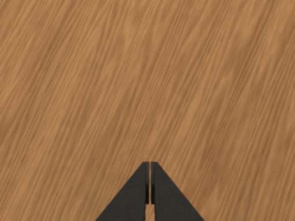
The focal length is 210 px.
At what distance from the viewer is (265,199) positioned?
19.7 centimetres

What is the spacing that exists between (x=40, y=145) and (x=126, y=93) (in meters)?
0.099

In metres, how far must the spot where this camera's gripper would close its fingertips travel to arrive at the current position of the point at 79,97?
0.121

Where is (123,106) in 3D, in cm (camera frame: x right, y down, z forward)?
(-2.4, -0.4, 21.3)

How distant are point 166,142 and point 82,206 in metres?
0.100

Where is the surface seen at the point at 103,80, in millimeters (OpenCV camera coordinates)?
(-45, -30, 217)

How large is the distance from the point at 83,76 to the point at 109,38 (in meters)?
0.048

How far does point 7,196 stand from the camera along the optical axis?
0.205m

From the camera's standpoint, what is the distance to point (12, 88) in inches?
8.61

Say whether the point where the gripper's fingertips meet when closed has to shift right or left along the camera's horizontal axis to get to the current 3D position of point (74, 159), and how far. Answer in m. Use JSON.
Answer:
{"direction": "left", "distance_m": 0.073}

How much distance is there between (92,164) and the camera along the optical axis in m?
0.207

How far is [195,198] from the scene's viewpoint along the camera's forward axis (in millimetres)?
200

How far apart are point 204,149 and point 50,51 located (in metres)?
0.185

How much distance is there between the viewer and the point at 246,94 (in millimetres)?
210

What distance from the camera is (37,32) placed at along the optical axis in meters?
0.226

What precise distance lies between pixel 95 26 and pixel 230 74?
14.7 centimetres

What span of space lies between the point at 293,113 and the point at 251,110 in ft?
0.131

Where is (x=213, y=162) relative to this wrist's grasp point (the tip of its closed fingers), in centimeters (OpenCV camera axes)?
(6.1, 1.3, 7.3)

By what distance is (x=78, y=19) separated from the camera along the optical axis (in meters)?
0.226

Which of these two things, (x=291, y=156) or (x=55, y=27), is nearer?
(x=291, y=156)

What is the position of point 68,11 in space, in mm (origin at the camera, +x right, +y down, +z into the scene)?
(-84, -106, 227)

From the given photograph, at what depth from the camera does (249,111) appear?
0.682 ft
